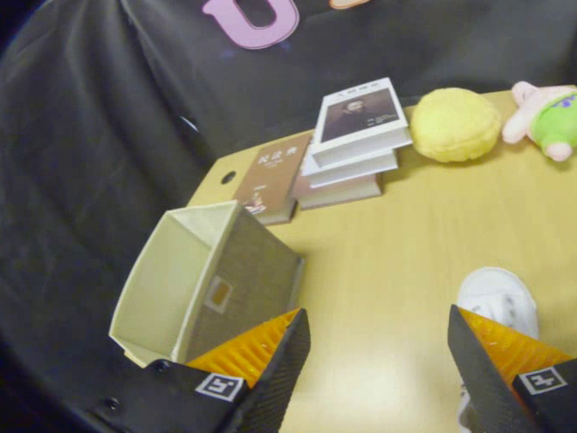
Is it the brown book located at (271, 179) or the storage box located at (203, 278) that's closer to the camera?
storage box
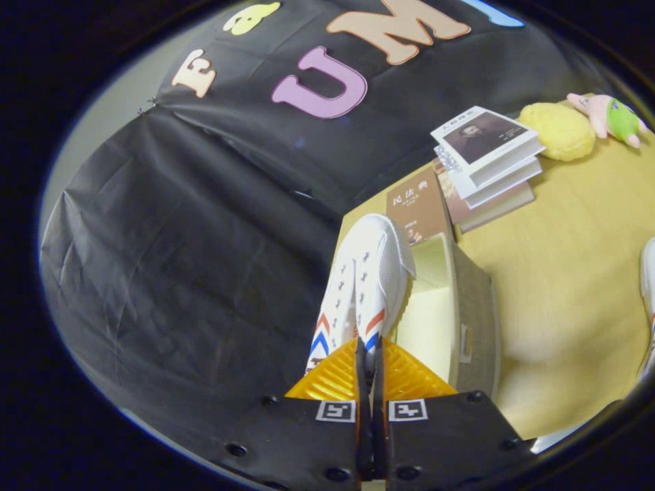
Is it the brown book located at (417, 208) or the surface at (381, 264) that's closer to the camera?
surface at (381, 264)
